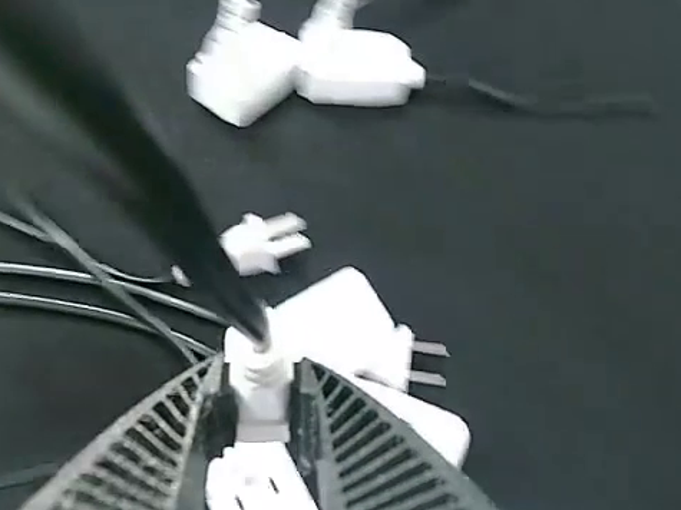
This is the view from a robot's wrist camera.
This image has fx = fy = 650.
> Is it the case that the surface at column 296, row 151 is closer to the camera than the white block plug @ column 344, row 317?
Nope.
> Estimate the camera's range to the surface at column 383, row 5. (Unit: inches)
The distance from the camera to the surface at column 383, row 5 is 12.9 in.
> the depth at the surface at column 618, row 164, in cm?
In camera coordinates, the surface at column 618, row 164 has a depth of 30.2 cm.
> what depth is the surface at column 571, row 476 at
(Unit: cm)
Measured from the camera, the surface at column 571, row 476 is 23.6 cm away.
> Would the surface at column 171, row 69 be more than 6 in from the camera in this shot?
Yep.
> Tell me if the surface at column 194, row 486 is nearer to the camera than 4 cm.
Nope.
